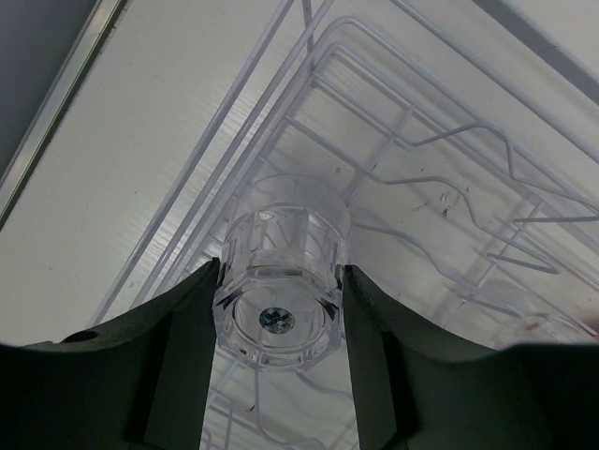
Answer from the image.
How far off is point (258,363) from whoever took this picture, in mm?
137
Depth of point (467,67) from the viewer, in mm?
240
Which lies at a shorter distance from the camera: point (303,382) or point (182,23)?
point (182,23)
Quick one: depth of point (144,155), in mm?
244
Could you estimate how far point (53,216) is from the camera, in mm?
249
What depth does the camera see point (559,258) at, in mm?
270
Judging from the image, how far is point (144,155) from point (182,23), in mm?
86
